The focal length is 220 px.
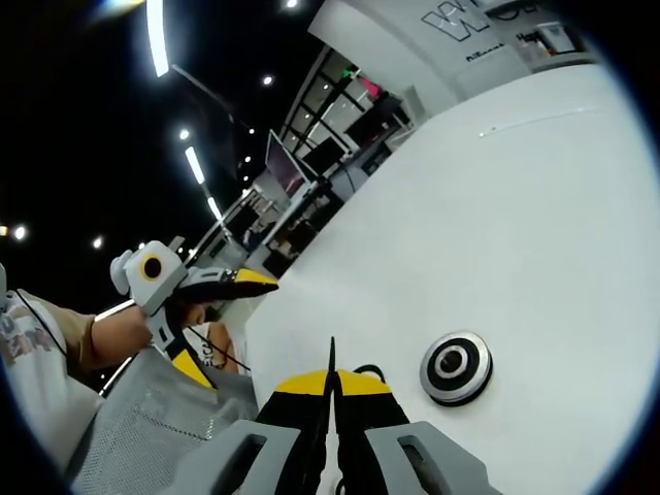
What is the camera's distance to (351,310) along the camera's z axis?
243 mm

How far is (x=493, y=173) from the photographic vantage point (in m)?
0.206

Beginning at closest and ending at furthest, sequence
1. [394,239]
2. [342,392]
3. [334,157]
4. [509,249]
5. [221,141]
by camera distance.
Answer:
[342,392] → [509,249] → [394,239] → [221,141] → [334,157]

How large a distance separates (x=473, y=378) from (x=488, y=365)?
10 mm

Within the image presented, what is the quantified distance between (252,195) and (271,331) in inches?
183.05

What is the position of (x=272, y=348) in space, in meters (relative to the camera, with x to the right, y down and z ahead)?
(-0.095, 0.136, 0.318)

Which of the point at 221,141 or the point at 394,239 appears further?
the point at 221,141

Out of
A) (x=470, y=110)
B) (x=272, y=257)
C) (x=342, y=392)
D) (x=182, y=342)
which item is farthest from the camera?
(x=272, y=257)

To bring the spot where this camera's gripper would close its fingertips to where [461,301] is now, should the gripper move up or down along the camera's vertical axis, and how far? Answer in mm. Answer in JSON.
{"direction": "up", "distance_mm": 32}

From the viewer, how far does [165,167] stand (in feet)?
6.630

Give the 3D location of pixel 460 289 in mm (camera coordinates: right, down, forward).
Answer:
(100, 21, 150)

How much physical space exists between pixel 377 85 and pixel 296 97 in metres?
1.881

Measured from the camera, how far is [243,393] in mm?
269

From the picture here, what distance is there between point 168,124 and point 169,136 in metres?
0.194

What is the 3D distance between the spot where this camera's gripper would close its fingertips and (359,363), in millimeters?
58

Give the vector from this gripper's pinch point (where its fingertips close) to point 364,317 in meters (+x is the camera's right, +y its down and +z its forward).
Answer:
(0.029, -0.006, 0.092)

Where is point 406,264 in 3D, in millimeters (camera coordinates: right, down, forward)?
(80, 2, 227)

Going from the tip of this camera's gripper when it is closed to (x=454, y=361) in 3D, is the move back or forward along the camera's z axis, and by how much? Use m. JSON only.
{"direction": "back", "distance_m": 0.030}

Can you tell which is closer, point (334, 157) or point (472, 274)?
point (472, 274)

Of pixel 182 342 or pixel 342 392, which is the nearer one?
pixel 342 392

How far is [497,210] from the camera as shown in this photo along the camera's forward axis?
0.545ft

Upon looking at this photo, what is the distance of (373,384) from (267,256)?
3.694m

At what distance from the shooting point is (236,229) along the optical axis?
324.2 centimetres

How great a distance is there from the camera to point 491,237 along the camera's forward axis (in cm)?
15.5

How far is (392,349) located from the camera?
6.33 inches

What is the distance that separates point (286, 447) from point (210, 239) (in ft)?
16.540

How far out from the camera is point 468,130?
1.201 ft
